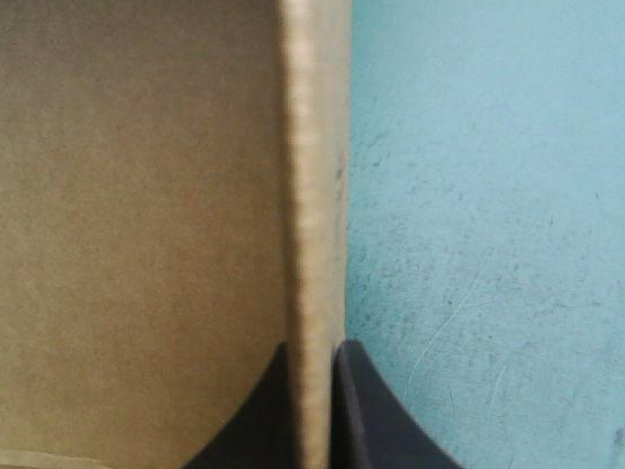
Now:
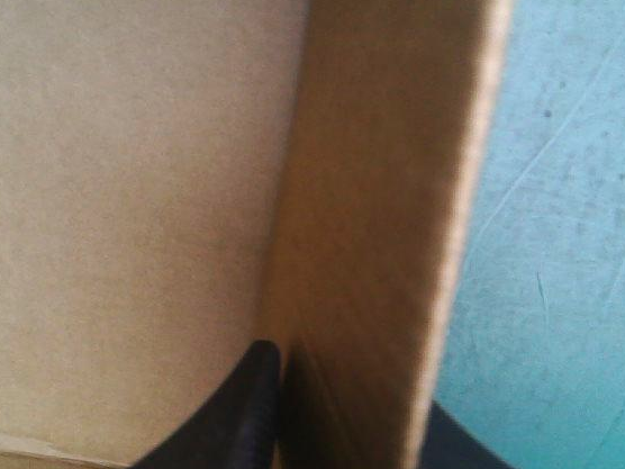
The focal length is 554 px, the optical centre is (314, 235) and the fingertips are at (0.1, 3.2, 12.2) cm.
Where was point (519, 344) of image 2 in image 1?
[441, 429]
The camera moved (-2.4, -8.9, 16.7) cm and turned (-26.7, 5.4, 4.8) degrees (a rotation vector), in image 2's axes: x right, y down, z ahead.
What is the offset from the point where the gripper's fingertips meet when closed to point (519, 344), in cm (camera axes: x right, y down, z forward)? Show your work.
Same point in image 1: (441, 429)
Lens distortion: small
With the camera's turn undone = (441, 429) rotated by (26.7, -5.4, -4.8) degrees = (386, 154)
Disparity in y = 154 - 344 = -190 px
Pixels from centre = 154 - 235 = -81 px
Depth = (focal length * move down - pixels from centre * move ahead) / disparity = (554 * (-8.9) - (-81) * 16.7) / (-190) = (-4930.6 - (-1352.7)) / (-190) = -3577.9 / (-190) = 18.8 cm
Right of the camera = (x - centre x) * depth / focal length = (519 - 314) * 18.8 / 554 = 7.0 cm
Down from the camera = (y - centre y) * depth / focal length = (344 - 235) * 18.8 / 554 = 3.7 cm
From the fingertips = (right, down, depth) - fingertips = (7.0, 3.7, 18.8) - (0.1, 3.2, 12.2) = (6.9, 0.5, 6.6) cm
If I closed now, would that point be between the fingertips? no
